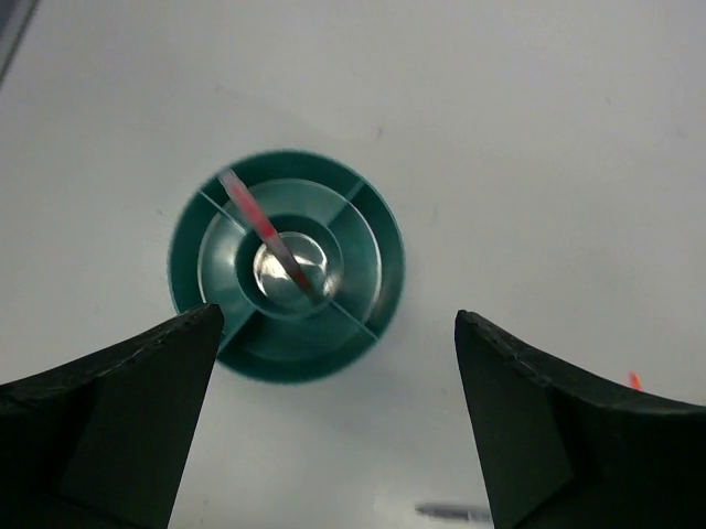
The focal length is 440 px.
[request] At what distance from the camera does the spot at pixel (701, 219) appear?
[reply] Roughly 41.9 centimetres.
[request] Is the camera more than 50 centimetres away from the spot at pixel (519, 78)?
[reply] No.
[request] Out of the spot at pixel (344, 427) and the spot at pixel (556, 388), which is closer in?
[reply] The spot at pixel (556, 388).
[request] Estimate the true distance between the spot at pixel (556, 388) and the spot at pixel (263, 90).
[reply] Roughly 36.1 centimetres.
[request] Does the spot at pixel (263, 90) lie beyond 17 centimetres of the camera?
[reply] Yes.
